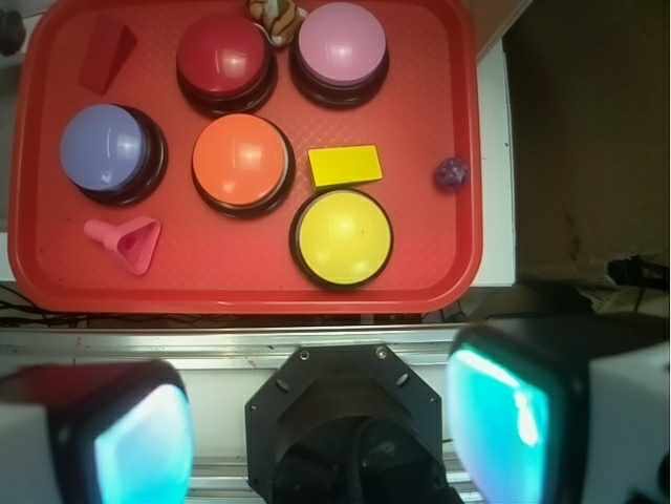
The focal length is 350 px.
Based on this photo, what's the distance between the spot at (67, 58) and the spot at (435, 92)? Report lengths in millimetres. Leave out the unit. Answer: 339
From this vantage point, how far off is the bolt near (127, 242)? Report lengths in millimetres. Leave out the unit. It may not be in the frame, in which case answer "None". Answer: 268
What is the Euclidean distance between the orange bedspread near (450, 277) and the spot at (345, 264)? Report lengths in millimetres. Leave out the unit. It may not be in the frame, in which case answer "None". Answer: None
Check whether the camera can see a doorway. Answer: no
